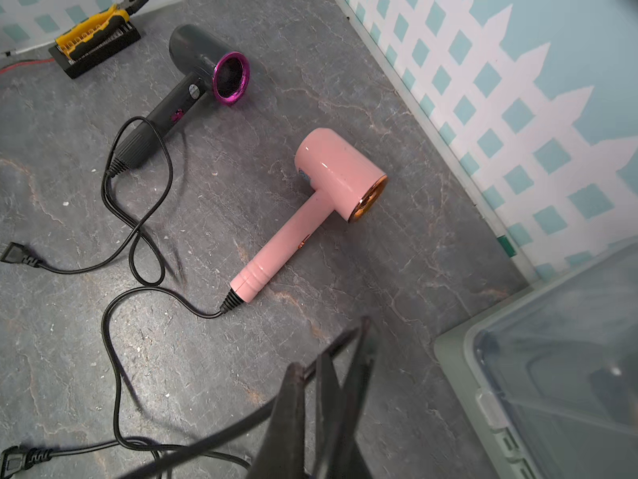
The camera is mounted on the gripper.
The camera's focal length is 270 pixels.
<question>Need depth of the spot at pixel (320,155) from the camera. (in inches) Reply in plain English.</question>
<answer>The depth is 13.3 inches.</answer>
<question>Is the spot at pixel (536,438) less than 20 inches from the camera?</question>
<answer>Yes</answer>
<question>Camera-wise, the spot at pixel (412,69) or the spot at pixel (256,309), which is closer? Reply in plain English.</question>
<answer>The spot at pixel (256,309) is nearer.</answer>
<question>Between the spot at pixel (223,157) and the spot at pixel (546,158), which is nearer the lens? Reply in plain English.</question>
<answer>The closer one is the spot at pixel (546,158).</answer>
